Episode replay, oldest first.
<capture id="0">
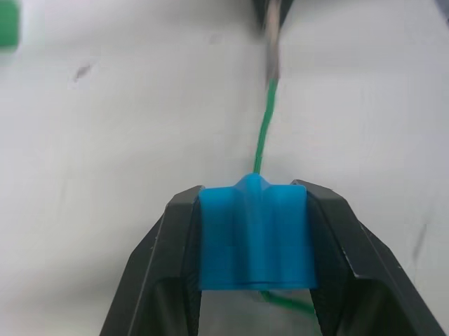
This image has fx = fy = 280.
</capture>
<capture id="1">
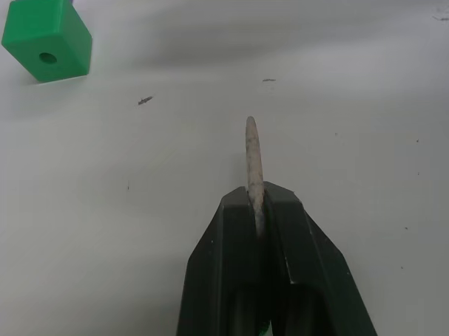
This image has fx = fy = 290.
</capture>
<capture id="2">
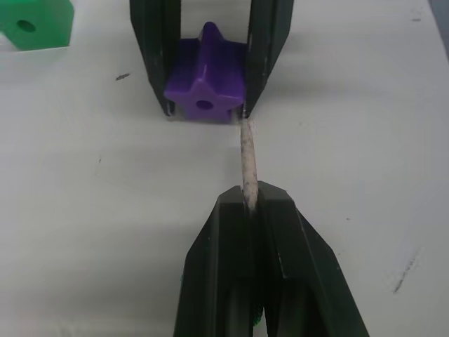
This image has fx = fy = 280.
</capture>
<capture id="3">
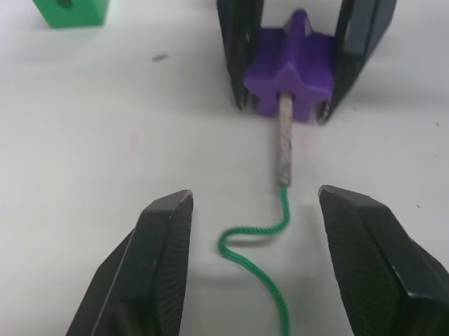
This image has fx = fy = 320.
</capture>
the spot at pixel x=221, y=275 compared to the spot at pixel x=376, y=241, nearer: The spot at pixel x=376, y=241
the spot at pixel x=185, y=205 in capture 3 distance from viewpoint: 0.088 meters
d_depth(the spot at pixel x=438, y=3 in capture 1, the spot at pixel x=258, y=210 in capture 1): 0.070 meters
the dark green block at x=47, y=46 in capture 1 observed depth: 0.139 meters
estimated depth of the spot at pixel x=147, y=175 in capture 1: 0.126 meters
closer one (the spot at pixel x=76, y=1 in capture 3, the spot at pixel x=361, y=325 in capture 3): The spot at pixel x=361, y=325 in capture 3
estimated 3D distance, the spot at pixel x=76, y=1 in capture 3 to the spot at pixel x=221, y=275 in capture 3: 0.142 meters
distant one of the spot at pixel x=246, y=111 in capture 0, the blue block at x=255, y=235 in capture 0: The spot at pixel x=246, y=111 in capture 0
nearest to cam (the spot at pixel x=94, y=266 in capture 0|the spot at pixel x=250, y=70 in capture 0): The spot at pixel x=94, y=266 in capture 0
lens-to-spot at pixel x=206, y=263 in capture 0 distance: 0.076 meters
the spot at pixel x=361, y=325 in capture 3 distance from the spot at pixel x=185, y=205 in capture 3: 0.052 meters
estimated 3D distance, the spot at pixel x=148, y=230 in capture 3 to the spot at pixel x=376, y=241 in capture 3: 0.048 meters
